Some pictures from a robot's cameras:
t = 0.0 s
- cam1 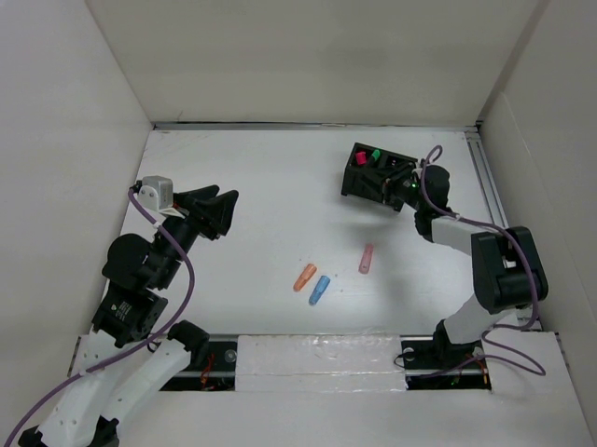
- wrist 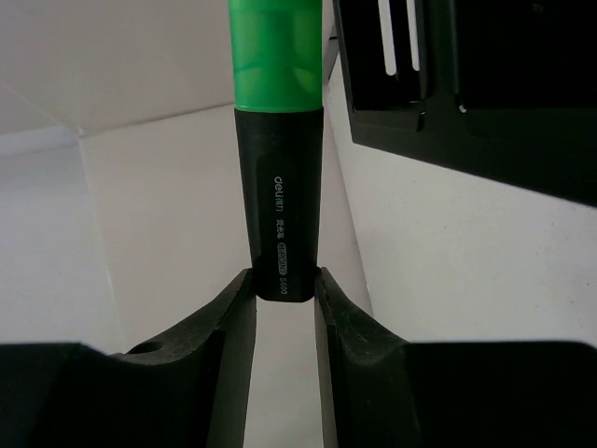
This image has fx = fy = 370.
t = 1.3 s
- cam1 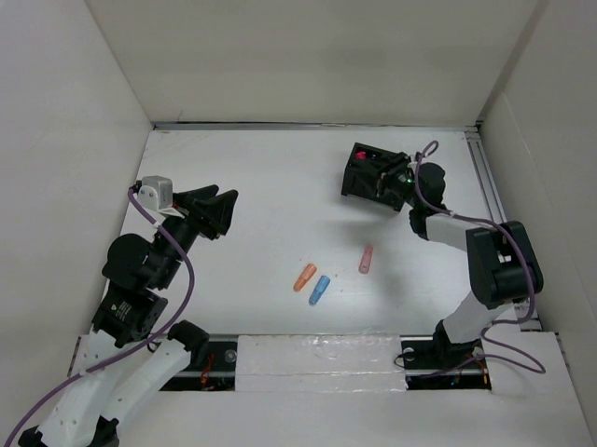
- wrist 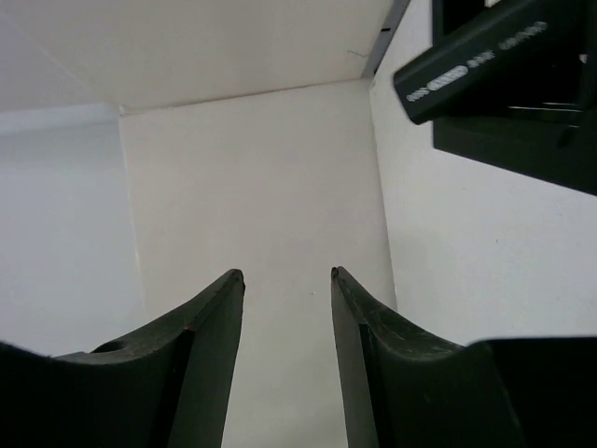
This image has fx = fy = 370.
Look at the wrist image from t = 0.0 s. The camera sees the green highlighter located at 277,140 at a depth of 11.1 centimetres.
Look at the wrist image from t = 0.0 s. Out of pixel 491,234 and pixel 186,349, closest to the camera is pixel 186,349.
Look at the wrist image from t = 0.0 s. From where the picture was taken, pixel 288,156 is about 11.4 centimetres away.
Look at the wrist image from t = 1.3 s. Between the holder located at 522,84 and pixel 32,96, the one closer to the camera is the holder located at 522,84.
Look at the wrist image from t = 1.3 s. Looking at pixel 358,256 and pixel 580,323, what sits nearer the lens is pixel 580,323.
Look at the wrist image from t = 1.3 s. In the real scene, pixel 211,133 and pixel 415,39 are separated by 49.0 centimetres, point to point.
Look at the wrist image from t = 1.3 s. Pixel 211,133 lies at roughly 84.3 centimetres from the camera.
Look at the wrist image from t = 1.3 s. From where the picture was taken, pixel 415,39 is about 51.8 centimetres away.
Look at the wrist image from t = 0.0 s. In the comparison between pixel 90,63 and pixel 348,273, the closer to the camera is pixel 90,63.
